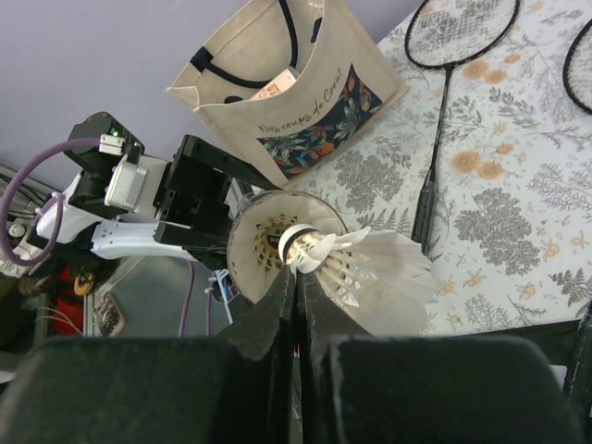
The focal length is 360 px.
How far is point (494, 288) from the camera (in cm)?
45.7
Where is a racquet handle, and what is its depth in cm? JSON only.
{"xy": [420, 233], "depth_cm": 52.0}
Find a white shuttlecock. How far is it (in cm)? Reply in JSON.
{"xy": [375, 273], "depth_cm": 15.9}
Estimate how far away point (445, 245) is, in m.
0.514
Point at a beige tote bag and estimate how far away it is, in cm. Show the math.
Position in the image: (282, 133)
Edge pixels: (219, 136), (357, 22)
Span in the image = sqrt((357 - 219)**2 + (136 - 22)**2) = 179 px
Actual span ~ 28.4 cm
Depth = focal length * actual span / span in the image = 360 * 28.4 / 179 = 57.1 cm
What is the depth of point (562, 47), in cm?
53.9
